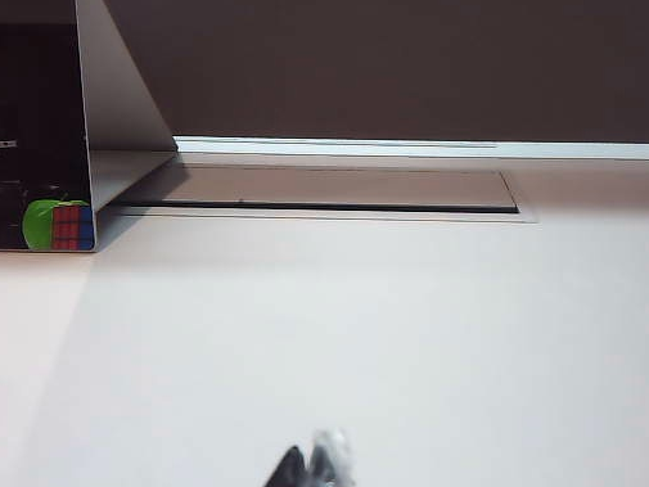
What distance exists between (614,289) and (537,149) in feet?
0.83

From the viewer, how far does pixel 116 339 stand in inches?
14.55

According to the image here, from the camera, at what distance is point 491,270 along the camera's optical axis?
430 millimetres

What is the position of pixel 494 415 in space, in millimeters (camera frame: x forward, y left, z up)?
(306, -90, -91)

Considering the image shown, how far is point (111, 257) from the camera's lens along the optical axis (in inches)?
17.98

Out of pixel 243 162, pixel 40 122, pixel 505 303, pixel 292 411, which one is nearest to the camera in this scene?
pixel 292 411

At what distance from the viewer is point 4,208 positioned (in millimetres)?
457

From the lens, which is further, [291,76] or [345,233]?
[291,76]

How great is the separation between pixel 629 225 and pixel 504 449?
29.1 centimetres

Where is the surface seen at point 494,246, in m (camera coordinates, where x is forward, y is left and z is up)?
(0.461, -0.136, -0.002)

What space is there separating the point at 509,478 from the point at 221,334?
0.616 feet

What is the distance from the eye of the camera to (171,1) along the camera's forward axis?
563 mm

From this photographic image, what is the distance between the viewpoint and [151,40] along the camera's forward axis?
58.4 centimetres

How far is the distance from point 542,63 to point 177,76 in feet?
1.20

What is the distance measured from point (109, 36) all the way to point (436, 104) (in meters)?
0.31

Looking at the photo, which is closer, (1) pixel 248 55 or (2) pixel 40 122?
(2) pixel 40 122

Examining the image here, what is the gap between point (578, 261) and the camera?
1.441ft

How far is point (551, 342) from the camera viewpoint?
35.7 centimetres

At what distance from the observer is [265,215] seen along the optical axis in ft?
1.69

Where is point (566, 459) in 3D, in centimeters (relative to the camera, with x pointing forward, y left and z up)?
(28.0, -11.7, -10.5)

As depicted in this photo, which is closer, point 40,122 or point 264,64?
point 40,122

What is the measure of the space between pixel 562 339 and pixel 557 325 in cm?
1.5

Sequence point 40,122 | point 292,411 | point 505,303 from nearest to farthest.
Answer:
point 292,411 → point 505,303 → point 40,122
